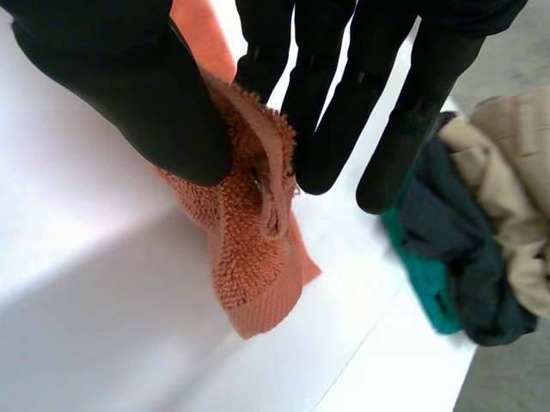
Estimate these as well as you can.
- Camera-to-point at (465, 137) range? A rough figure will do.
- 13 inches
- How far is it from the point at (460, 277) over to the point at (99, 281)? A rough figure will do.
- 13 inches
- The point at (99, 281) — depth? A rough figure will do.
- 9 inches
- Please tell me the depth of the point at (458, 274) as seen from the camera. A rough figure will do.
- 14 inches
- Guess how far the point at (369, 341) is from the lens. A rough figure will do.
- 13 inches
- How far is the point at (458, 274) located from the point at (265, 400)? A rough figure will do.
- 9 inches
- For the point at (460, 277) and the point at (265, 400), which is farther from the camera?
- the point at (460, 277)
- Report the point-to-point distance between the point at (465, 137) and the point at (132, 360). A rough figure will do.
- 14 inches
